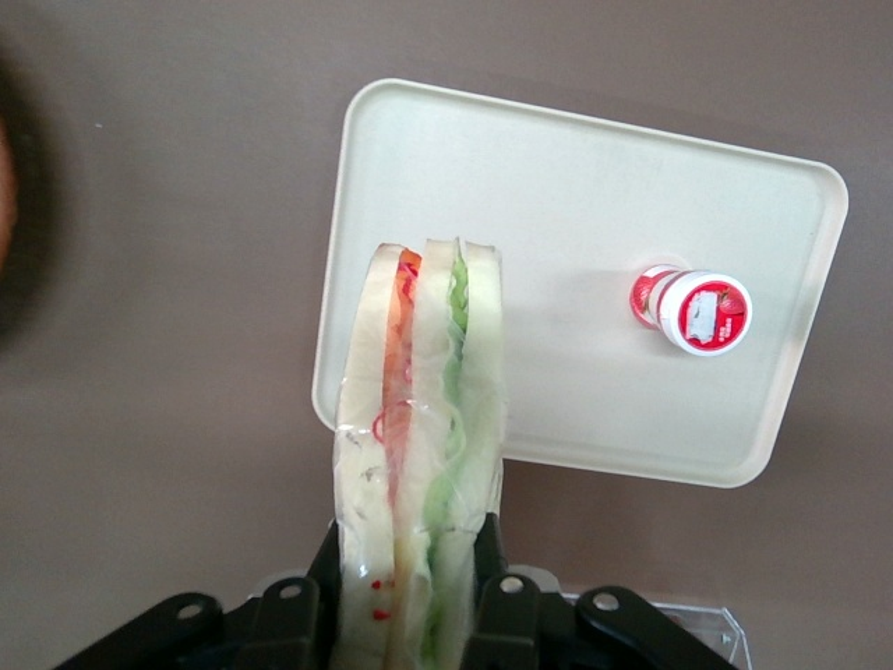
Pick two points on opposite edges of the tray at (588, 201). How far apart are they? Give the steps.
Real size ≈ 26.8 cm
Edge pixels: (544, 462), (603, 121)
Apparent size = √((603 - 544)² + (462 - 121)²) = 346 px
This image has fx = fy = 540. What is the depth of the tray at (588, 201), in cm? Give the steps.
Depth = focal length × real size / apparent size = 540 × 26.8 / 346 = 41.8 cm
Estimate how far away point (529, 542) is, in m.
0.47
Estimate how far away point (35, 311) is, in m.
0.40
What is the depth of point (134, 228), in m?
0.39
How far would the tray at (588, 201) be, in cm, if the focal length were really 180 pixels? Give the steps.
Depth = focal length × real size / apparent size = 180 × 26.8 / 346 = 13.9 cm
